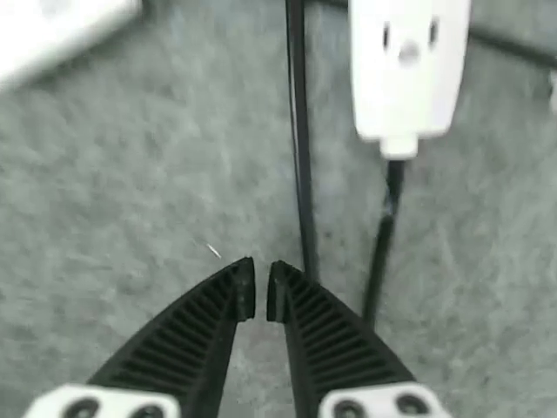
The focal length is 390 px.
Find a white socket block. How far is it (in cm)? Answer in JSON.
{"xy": [410, 70], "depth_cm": 11.1}
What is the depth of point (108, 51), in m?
0.118
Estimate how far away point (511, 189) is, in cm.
15.1
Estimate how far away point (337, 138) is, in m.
0.135
